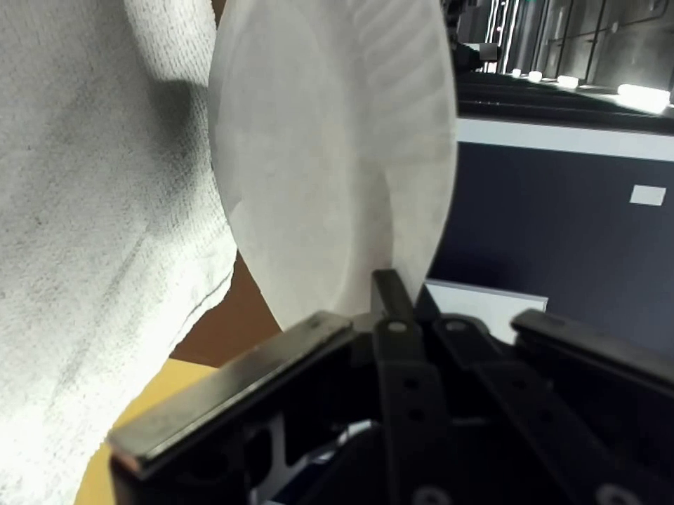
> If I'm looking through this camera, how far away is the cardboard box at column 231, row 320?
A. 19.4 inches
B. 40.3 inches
A
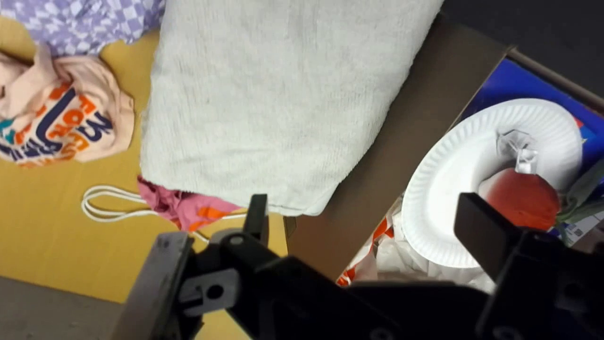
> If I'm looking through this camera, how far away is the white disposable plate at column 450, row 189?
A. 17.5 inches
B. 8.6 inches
A
